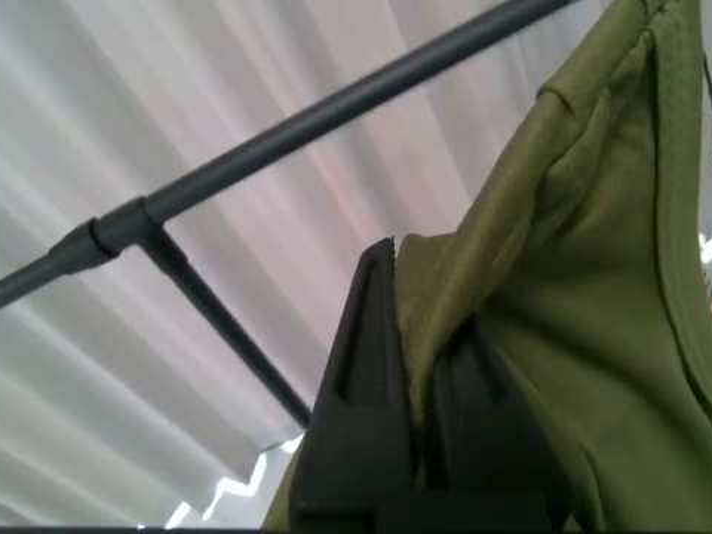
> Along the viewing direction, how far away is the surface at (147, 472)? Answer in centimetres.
147.2 cm
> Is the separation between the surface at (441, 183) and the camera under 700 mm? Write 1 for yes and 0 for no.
0
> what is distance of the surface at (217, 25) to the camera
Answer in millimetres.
938 mm
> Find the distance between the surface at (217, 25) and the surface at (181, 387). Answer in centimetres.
98.4 cm
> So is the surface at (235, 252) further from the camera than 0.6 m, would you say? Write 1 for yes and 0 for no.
1
